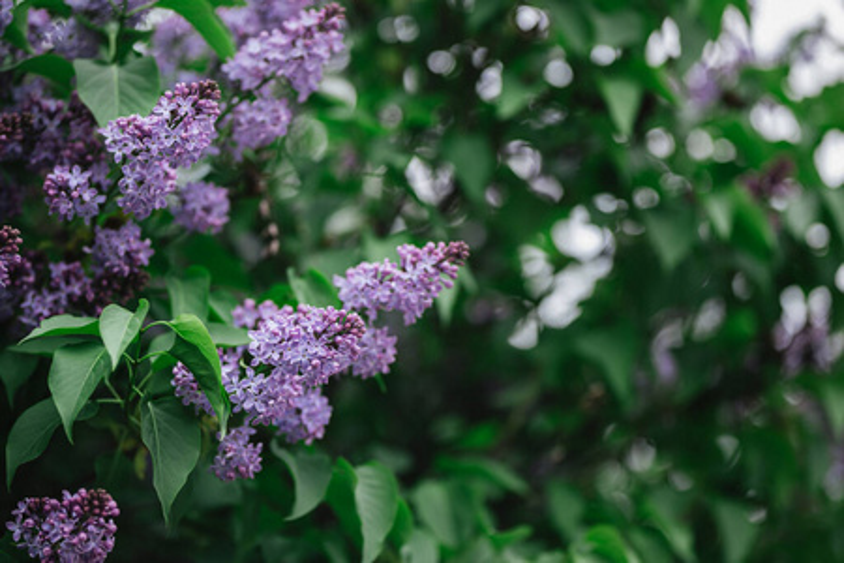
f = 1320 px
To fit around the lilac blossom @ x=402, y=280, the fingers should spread 5 centimetres.
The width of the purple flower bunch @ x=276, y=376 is 8 centimetres.
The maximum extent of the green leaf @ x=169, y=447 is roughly 7 centimetres.
